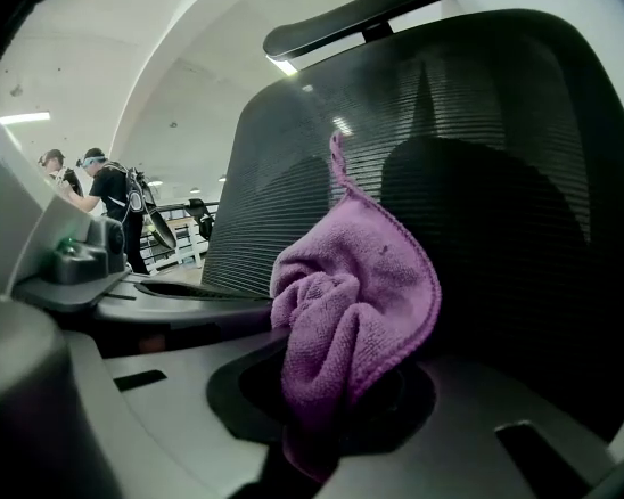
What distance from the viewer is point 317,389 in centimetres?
6.3

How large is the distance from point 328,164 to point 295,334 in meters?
0.13

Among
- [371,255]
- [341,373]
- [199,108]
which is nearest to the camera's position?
[341,373]

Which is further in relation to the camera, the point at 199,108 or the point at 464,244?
the point at 199,108

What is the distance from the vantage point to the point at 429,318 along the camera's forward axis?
0.07m

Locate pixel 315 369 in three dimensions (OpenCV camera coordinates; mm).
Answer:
(1, 55, 69)

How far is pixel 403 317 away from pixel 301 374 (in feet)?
0.19

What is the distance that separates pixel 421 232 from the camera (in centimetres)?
8.8

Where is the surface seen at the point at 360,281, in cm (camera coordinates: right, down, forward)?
(2.7, 1.9, 9.4)

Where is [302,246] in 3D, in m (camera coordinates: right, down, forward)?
(-0.006, -0.002, 0.110)

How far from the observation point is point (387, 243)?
0.09 metres

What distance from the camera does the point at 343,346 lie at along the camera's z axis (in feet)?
0.22

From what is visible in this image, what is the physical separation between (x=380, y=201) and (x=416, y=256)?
44 mm

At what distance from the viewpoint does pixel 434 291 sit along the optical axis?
7.5 centimetres

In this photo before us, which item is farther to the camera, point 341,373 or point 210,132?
point 210,132

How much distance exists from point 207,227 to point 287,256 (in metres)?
3.09

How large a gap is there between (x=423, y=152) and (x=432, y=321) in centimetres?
10.5

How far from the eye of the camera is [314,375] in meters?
0.07

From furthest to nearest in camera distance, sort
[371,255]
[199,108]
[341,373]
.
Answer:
[199,108] > [371,255] > [341,373]

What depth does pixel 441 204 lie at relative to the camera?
0.271 feet

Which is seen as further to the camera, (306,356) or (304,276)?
(304,276)

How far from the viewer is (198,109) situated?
2.67 metres

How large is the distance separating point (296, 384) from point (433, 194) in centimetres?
12.6
